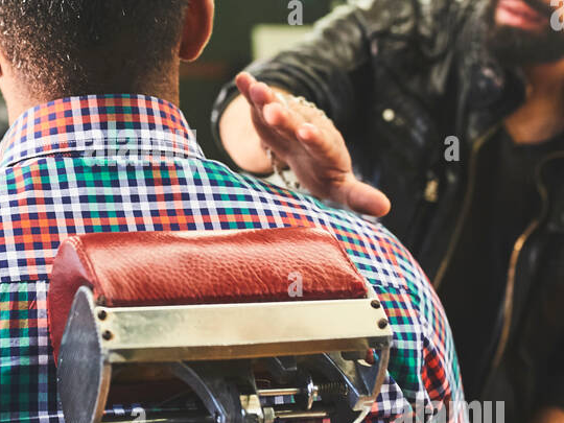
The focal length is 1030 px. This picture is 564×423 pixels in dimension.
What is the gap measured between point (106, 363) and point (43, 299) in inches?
9.0

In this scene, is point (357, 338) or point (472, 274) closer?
point (357, 338)

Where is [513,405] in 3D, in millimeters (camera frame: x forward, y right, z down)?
(2127, 453, 386)

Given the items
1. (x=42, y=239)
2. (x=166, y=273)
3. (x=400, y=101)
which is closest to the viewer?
(x=166, y=273)

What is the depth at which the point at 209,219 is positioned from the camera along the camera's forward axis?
1020 mm

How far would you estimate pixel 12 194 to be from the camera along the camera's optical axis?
0.95 meters

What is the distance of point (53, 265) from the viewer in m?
0.80

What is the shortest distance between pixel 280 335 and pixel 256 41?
316 centimetres

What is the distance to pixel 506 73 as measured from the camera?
6.66 feet

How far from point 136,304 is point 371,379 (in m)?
0.22

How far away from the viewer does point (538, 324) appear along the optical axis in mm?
2120

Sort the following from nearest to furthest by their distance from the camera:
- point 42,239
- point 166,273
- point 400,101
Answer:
point 166,273 → point 42,239 → point 400,101

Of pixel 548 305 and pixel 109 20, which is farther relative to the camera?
pixel 548 305

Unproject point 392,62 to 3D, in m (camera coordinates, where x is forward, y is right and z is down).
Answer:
(2.03, 0.21, -0.29)

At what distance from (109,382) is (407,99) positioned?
4.59 ft

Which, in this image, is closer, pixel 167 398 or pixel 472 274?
pixel 167 398

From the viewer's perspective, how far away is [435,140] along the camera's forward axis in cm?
201

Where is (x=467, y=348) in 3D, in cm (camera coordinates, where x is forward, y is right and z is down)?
(207, 36, 27)

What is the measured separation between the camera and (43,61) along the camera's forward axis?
1.05 meters

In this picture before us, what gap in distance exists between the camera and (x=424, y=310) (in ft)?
3.66

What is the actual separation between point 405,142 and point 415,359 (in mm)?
980

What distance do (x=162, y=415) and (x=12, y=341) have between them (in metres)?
0.18

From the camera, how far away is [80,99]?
1030 millimetres
